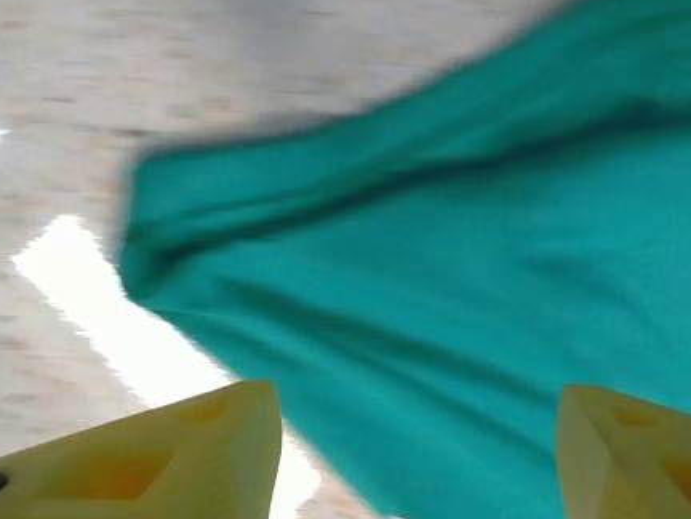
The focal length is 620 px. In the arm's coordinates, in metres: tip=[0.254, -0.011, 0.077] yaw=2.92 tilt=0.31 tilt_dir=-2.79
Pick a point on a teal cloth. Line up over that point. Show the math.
Teal cloth: pixel (656, 202)
Spot straight below the gripper: (349, 247)
Error right in the picture: about 0.083 m
Error up in the picture: about 0.005 m
Picture right, in the arm's axes = (cos(yaw), sin(yaw)) = (cos(2.92), sin(2.92)) = (-0.976, 0.220)
Picture up, in the arm's axes = (-sin(yaw), cos(yaw)) = (-0.220, -0.976)
Move = error right * picture right + error up * picture up = 0.083 * (-0.976, 0.220) + 0.005 * (-0.220, -0.976) = (-0.082, 0.013) m
Target = tip + move = (0.254, -0.011) + (-0.082, 0.013) = (0.172, 0.002) m
Length of the move = sqrt((-0.082)^2 + 0.013^2) = 0.083 m
Lined up to begin with (within 0.02 m)? 0.083 >= 0.02, so no
